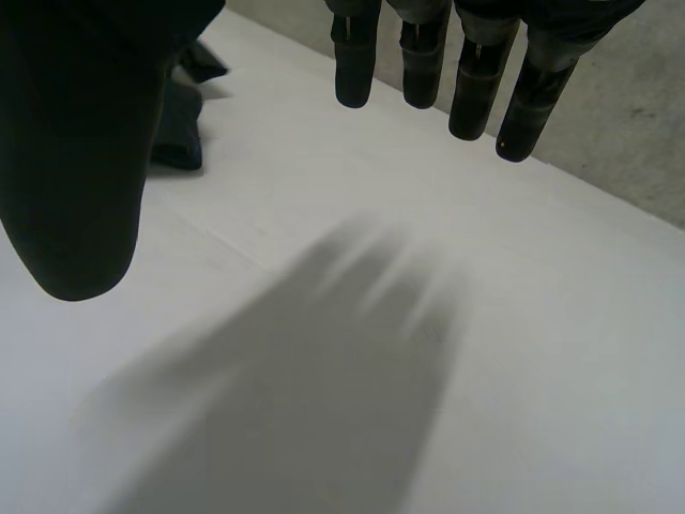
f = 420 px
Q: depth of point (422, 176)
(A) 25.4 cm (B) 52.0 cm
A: (B)
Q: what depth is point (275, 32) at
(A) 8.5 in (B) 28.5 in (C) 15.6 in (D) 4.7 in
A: (B)
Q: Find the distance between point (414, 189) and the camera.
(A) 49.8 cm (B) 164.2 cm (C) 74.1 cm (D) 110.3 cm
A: (A)
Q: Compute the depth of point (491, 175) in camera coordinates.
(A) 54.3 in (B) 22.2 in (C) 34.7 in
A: (B)
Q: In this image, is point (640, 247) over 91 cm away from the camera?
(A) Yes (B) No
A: (B)
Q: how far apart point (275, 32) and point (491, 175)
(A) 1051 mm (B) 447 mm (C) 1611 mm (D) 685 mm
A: (B)
